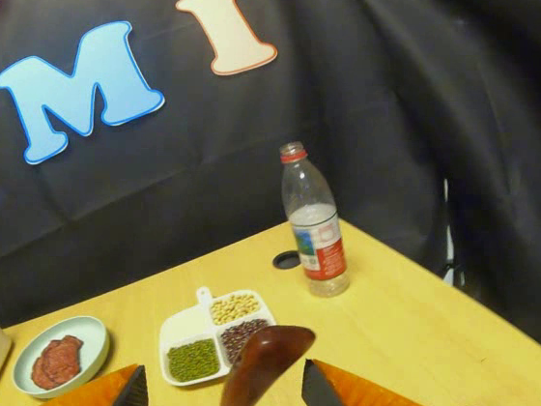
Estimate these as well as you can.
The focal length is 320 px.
Q1. Does the gap between the lens and pixel [296, 399] exceed 16 centimeters? True or false?
A1. true

Q2. Does pixel [371, 88] appear closer to the camera than pixel [129, 397] in this picture? True or false?
A2. false

Q3. What is the direct line distance between pixel [296, 108] and pixel [296, 399], in cm? Tell me briefly.
A3. Roughly 64.1 centimeters in a straight line.

Q4. distance camera pixel [222, 51]
In cm, please. Tell me briefly.
A4. Depth: 62.6 centimeters.

Q5. Is pixel [113, 275] nearer than 30 centimeters to the camera or not? True or false?
A5. false

